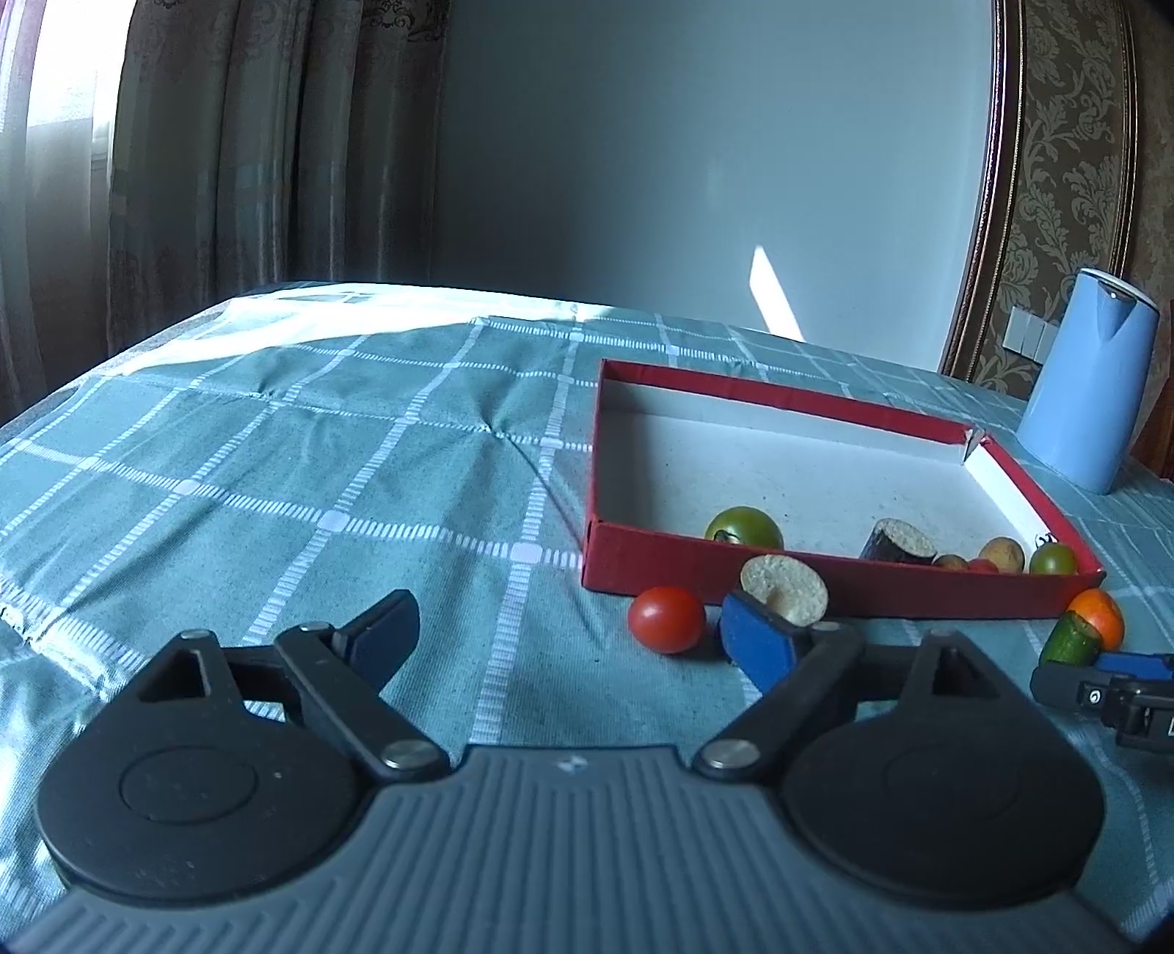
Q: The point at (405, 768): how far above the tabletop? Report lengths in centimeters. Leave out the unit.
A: 8.3
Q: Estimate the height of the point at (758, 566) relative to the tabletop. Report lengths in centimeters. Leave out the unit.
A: 3.1
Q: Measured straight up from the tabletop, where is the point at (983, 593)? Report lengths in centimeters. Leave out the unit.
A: 1.9
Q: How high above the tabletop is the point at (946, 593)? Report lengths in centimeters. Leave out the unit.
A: 1.8
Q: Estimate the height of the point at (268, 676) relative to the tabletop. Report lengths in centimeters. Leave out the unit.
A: 6.3
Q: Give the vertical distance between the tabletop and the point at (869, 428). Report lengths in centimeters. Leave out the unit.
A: 1.8
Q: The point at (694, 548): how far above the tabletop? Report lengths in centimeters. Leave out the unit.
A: 3.1
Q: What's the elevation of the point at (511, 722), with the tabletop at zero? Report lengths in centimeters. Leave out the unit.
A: 0.0
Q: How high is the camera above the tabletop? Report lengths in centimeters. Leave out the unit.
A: 14.5
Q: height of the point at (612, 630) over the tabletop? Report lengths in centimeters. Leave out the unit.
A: 0.0
